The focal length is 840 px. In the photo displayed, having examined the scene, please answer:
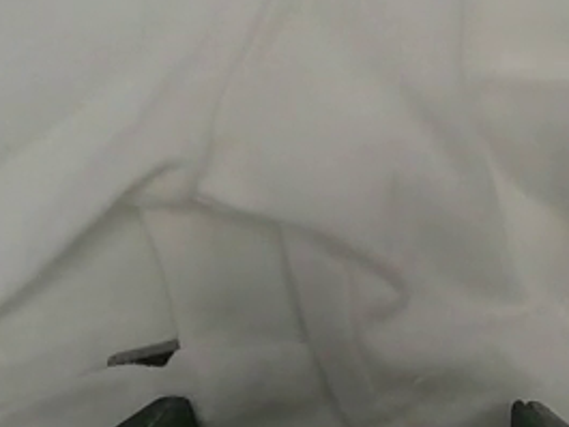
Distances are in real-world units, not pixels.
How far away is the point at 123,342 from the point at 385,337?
49mm

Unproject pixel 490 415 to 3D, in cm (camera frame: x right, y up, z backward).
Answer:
(4.2, -4.1, -16.3)

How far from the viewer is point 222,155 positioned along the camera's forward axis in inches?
6.08

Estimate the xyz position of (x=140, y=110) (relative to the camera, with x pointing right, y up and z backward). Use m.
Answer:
(-0.025, 0.018, -0.154)

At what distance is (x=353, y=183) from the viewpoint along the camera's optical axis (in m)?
0.153

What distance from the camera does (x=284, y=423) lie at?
15.9 cm

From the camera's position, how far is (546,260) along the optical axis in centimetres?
16.3

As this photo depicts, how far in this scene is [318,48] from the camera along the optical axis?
15.7 centimetres

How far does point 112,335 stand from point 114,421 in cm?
1.6

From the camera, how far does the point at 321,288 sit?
156mm

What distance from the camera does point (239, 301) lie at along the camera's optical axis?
0.519 ft

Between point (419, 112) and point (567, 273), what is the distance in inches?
1.75

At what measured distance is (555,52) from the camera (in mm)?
162

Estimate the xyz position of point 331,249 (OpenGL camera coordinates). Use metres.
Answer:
(0.009, -0.007, -0.154)

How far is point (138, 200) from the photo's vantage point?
15.5 cm

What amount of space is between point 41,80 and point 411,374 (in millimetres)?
86

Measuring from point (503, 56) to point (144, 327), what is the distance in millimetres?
86

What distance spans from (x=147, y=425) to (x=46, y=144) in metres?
0.055
